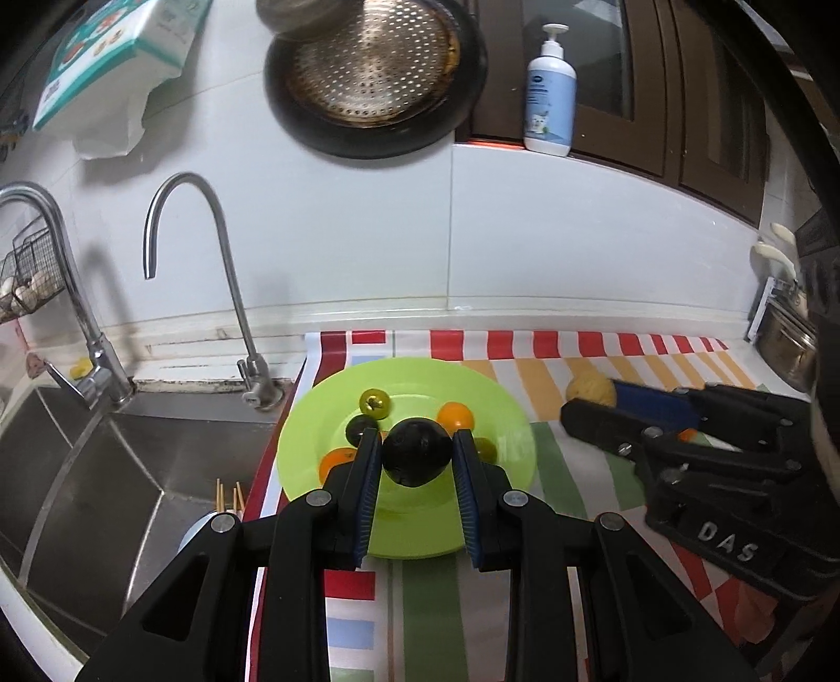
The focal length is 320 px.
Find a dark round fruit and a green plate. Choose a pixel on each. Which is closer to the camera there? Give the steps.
Dark round fruit: pixel (418, 446), depth ~ 11.3 cm
Green plate: pixel (415, 522), depth ~ 20.9 cm
Comparison: 11.3 < 20.9
Closer: dark round fruit
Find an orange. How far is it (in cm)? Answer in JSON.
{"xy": [453, 415], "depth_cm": 26.9}
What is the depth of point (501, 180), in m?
0.314
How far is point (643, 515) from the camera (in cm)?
19.9
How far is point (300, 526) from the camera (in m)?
0.066
